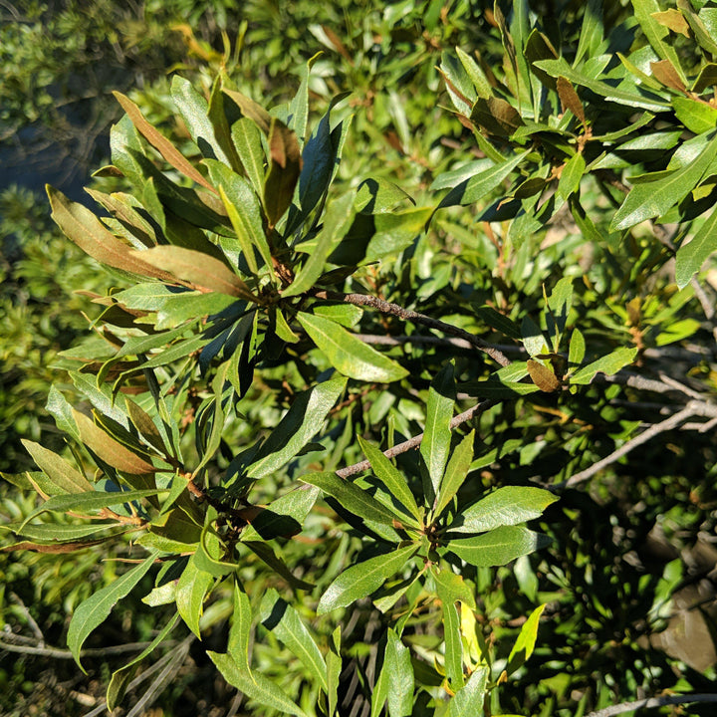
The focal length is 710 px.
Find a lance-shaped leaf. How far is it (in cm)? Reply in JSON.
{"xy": [88, 502], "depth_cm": 40.1}
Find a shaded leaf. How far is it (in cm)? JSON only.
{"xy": [102, 606], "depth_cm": 44.4}
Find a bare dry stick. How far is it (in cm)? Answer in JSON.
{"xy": [415, 319], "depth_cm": 45.3}
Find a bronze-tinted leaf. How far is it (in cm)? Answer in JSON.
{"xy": [197, 270], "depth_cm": 35.2}
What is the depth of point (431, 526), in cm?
47.7
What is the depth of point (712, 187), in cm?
45.2
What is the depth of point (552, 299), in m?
0.57
